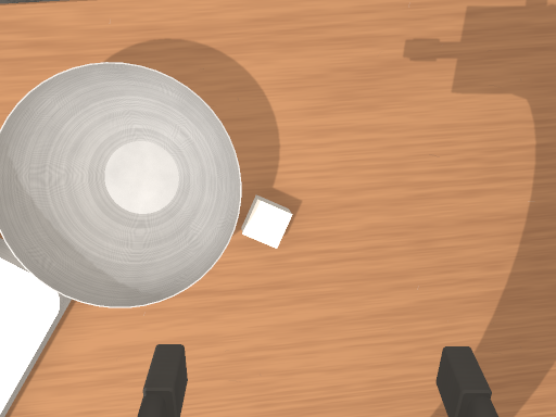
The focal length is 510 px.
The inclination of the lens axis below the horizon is 80°.
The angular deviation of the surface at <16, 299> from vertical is 90°.
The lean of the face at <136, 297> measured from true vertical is 11°.
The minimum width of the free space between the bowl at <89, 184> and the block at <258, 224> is 3.9 cm.
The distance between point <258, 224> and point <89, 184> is 18.7 cm.
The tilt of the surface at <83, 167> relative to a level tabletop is 48°.
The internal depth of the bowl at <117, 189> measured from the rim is 11.7 cm.
